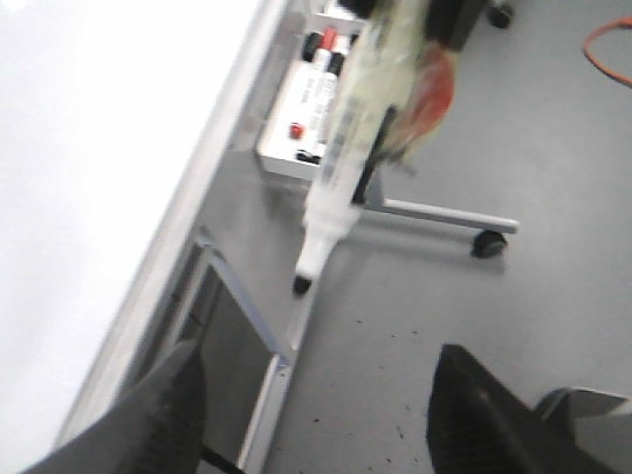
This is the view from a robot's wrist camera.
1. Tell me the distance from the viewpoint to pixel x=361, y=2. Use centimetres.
Depth: 13.1 centimetres.
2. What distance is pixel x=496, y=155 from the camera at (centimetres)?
Roughly 132.1 centimetres.
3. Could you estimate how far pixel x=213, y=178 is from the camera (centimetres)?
Its depth is about 36.5 centimetres.
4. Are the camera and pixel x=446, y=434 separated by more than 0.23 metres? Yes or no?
No
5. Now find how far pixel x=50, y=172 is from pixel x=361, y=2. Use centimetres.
My estimate is 22.3 centimetres.
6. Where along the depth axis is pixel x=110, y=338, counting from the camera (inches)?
Its depth is about 12.1 inches.
